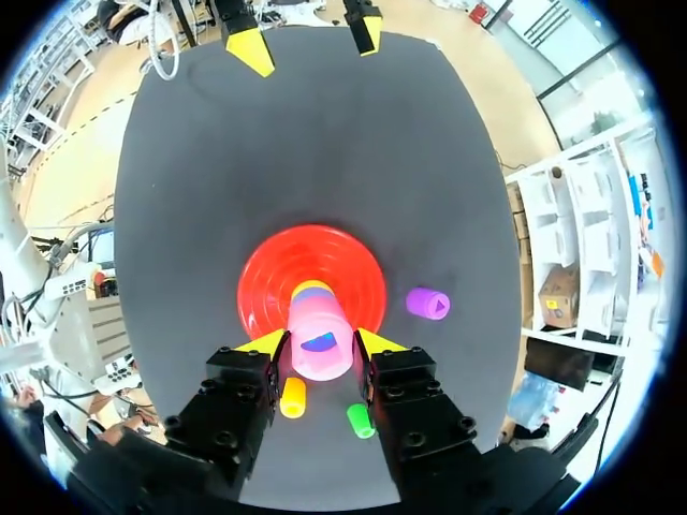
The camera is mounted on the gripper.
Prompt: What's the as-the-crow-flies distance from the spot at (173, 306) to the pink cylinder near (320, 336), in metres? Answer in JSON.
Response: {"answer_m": 0.248}

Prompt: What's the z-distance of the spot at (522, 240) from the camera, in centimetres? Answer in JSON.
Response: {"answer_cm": 116.5}

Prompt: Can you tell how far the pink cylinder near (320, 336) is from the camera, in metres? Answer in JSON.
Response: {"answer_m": 0.097}

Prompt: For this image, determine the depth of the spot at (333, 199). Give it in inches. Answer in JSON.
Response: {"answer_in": 10.8}

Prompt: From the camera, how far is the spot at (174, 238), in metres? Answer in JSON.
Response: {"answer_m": 0.244}

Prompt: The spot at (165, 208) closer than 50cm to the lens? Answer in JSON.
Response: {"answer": true}

